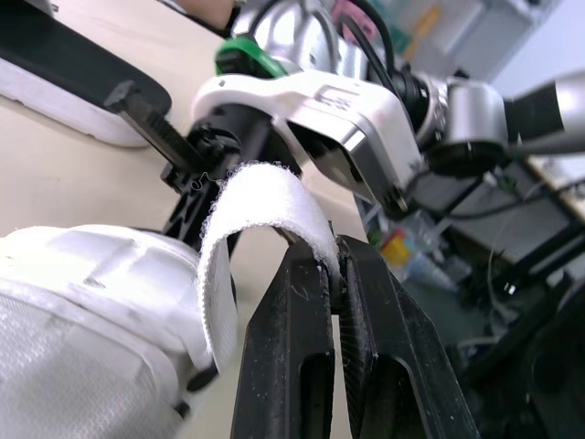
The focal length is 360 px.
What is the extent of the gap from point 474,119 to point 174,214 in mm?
260

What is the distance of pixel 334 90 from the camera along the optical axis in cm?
14.7

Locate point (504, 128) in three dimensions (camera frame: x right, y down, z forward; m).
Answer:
(0.184, -0.081, 0.314)

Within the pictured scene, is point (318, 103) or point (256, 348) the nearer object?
point (256, 348)

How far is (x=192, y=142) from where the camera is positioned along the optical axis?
0.170 meters

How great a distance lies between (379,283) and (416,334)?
1.2 centimetres

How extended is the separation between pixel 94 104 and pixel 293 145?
15.2 cm

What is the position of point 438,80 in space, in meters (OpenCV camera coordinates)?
(0.123, -0.121, 0.307)

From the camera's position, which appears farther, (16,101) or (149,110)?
(16,101)

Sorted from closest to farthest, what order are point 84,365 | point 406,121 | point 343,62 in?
point 84,365 → point 406,121 → point 343,62

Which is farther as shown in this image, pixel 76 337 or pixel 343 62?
pixel 343 62

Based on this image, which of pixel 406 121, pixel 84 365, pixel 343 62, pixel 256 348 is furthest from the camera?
pixel 343 62

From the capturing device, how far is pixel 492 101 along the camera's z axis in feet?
1.021

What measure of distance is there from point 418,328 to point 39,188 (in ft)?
0.710

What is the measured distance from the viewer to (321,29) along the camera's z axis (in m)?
0.201

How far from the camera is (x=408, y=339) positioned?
6.0 cm

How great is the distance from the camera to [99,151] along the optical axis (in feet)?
0.802

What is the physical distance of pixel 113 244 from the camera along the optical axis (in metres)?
0.118

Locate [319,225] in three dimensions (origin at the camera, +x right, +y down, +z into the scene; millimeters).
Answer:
(6, 1, 81)

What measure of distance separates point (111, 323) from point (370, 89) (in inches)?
4.73

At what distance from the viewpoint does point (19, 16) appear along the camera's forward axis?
0.255 m

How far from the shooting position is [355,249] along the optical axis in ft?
0.267

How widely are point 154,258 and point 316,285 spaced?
0.240ft
